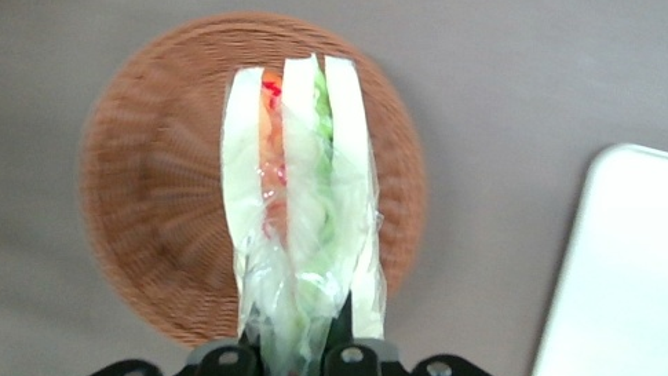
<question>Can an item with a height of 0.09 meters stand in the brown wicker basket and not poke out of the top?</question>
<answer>No.</answer>
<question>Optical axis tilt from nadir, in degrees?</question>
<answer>13 degrees.</answer>
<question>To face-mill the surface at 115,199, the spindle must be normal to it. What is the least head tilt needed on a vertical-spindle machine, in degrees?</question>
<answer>60 degrees.</answer>
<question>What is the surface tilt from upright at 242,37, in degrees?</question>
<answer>34 degrees.</answer>
